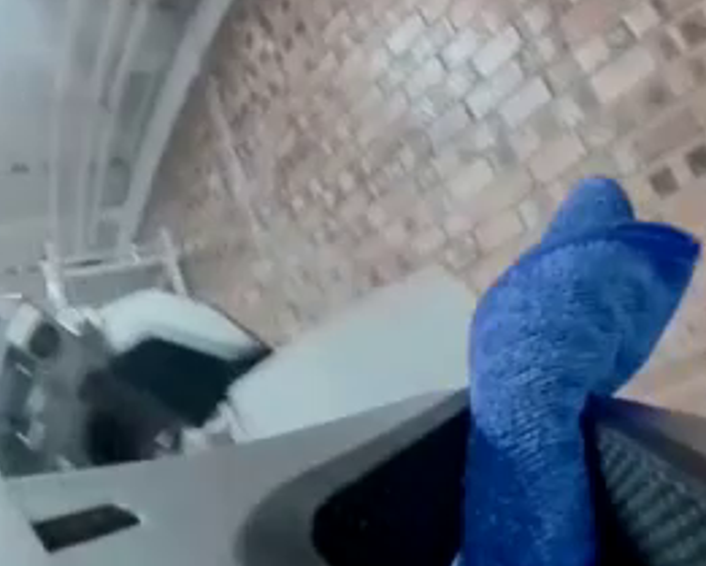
Please tell me whether the spot at pixel x=196, y=337 or the spot at pixel x=266, y=291 is farther from the camera. -> the spot at pixel x=266, y=291
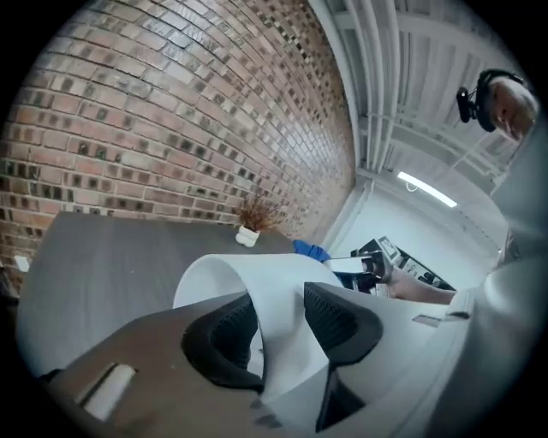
Please tell me whether the spot at pixel x=282, y=298 or the spot at pixel x=199, y=321 is farther from the camera. -> the spot at pixel x=282, y=298
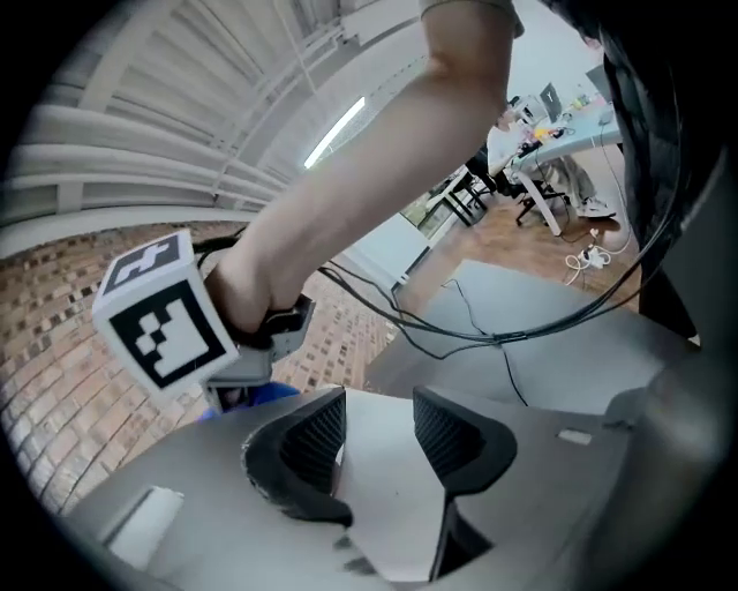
Please tell me whether the spot at pixel x=464, y=202 or the spot at pixel x=424, y=338 is farther from the camera. -> the spot at pixel x=464, y=202
